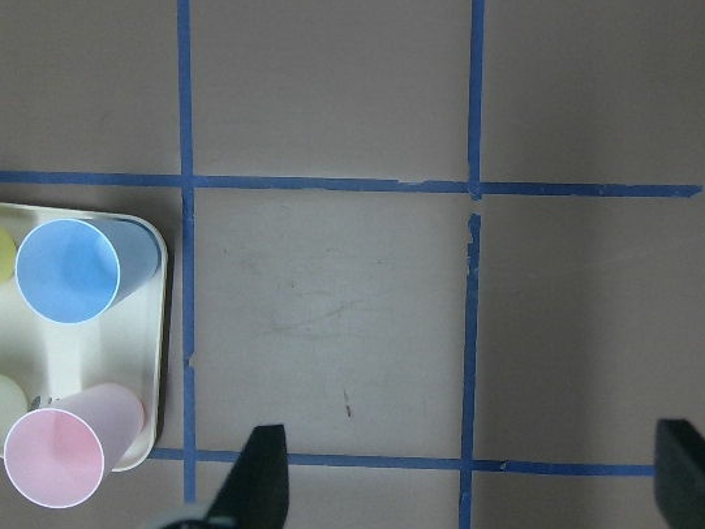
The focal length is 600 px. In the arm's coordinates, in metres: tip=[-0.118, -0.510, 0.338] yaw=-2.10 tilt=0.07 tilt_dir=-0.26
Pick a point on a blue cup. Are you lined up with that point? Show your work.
Blue cup: at (72, 270)
Spot straight below the gripper: (446, 266)
Error right in the image ≈ -0.299 m
Error up in the image ≈ 0.008 m
Image right, in the arm's axes = (cos(yaw), sin(yaw)) = (cos(-2.10), sin(-2.10)) = (-0.505, -0.863)
Image up, in the arm's axes = (-sin(yaw), cos(yaw)) = (0.863, -0.505)
Move = error right × image right + error up × image up = -0.299 × (-0.505, -0.863) + 0.008 × (0.863, -0.505) = (0.158, 0.254) m
Target = tip + move = (-0.118, -0.510) + (0.158, 0.254) = (0.040, -0.256) m
Length of the move = √(0.158² + 0.254²) = 0.299 m
Lined up (within 0.02 m)? 0.299 ≥ 0.02, so no
